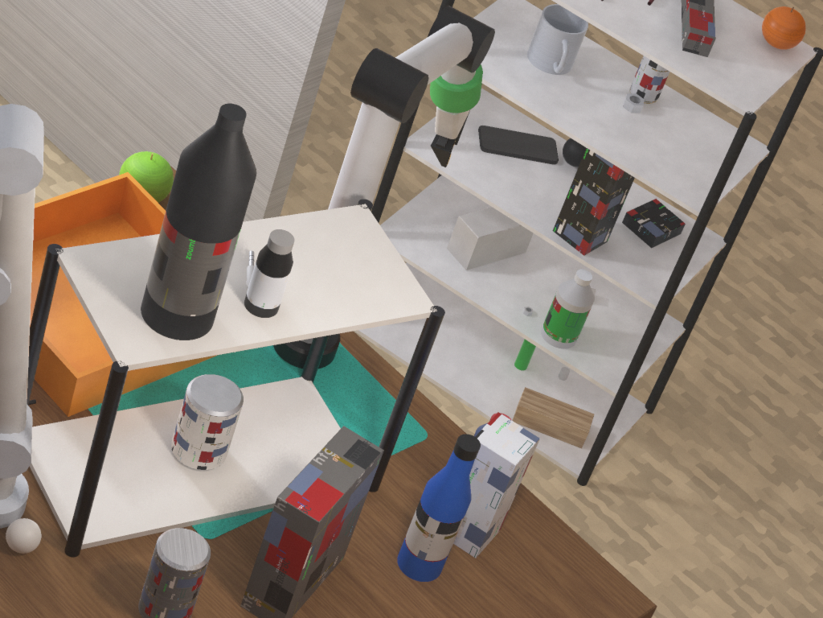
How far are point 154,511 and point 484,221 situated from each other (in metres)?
1.490

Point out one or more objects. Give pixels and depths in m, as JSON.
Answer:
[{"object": "box", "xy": [312, 525], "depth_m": 2.808}]

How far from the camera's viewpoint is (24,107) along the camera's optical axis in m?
2.577

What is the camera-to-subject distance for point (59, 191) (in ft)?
15.053

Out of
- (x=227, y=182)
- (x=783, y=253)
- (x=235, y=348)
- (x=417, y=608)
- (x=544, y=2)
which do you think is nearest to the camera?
(x=227, y=182)

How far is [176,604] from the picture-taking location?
112.14 inches

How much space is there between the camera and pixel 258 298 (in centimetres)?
282.9

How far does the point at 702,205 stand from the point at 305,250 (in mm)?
1167

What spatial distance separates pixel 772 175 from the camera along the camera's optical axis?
525.4cm

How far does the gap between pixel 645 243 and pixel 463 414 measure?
495 mm

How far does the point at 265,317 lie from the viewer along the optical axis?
112.13 inches

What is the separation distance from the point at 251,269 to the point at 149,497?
1.136ft

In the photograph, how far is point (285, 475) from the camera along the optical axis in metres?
3.114

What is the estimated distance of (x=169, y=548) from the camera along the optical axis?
9.251ft

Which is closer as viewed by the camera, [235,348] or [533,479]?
[235,348]

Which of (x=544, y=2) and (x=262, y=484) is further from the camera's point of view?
(x=544, y=2)

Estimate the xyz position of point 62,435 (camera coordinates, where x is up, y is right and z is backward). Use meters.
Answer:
(-0.163, -0.449, -3.059)

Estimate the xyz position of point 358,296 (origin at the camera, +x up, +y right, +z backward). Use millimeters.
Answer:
(15, -66, -2921)
